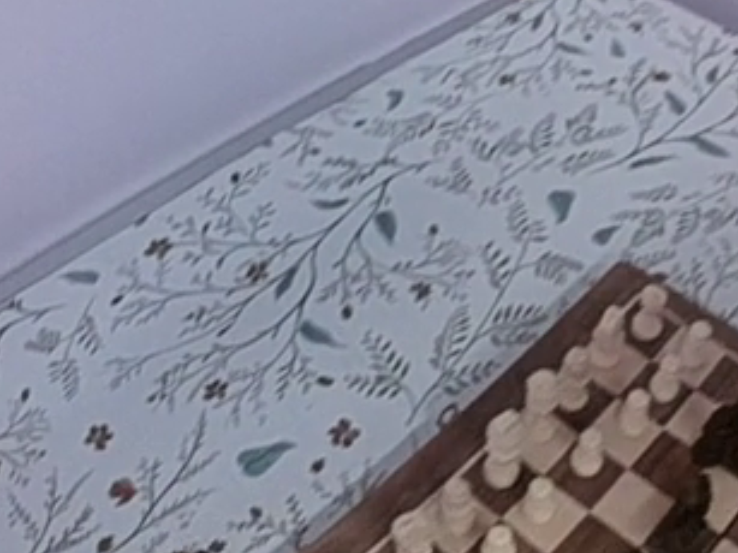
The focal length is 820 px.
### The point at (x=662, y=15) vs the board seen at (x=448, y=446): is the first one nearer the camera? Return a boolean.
false

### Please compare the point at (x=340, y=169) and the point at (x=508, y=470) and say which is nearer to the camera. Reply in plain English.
The point at (x=508, y=470) sits closer.

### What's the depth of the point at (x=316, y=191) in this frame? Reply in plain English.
About 56.9 cm.

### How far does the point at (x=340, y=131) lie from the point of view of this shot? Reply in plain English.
I'd say 60.8 cm.

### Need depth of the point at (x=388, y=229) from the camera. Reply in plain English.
Depth: 53.9 cm.

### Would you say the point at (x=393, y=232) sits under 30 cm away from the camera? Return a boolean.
false

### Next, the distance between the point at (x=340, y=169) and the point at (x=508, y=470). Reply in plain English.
Around 27.5 cm.

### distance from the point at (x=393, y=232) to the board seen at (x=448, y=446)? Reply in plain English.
Roughly 17.5 cm in a straight line.

